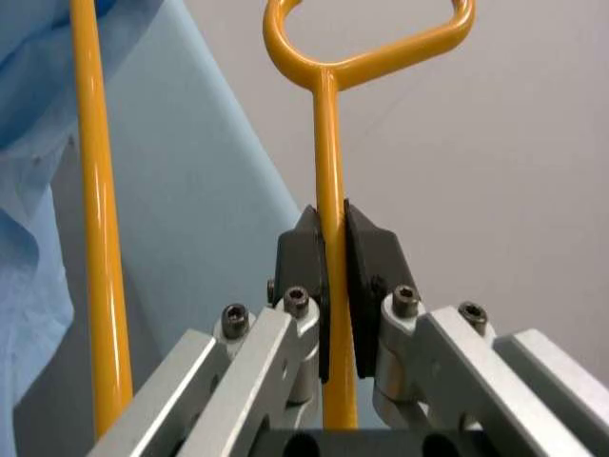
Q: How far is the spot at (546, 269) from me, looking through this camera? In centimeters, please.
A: 64.7 cm
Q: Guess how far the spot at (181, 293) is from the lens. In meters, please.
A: 0.672 m
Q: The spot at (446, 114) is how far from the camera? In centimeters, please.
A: 73.5 cm
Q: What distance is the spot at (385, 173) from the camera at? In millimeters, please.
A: 736 mm
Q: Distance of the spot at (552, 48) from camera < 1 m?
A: yes
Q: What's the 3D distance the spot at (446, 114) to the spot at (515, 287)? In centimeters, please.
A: 32.8 cm
